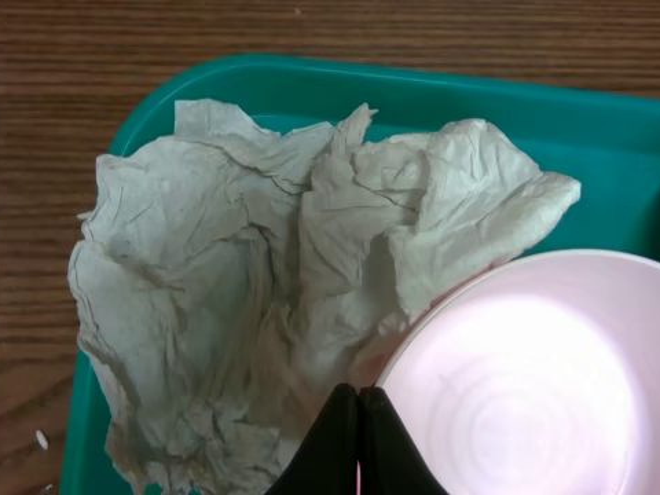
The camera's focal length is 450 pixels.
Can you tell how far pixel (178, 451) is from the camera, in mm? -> 121 millimeters.
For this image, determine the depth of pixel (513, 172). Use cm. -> 11.6 centimeters.
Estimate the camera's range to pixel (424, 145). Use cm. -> 12.2 centimeters.
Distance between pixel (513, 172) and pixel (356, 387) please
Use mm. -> 70 millimeters.
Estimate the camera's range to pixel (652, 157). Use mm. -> 160 millimeters.
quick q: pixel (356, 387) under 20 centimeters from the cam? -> Yes.
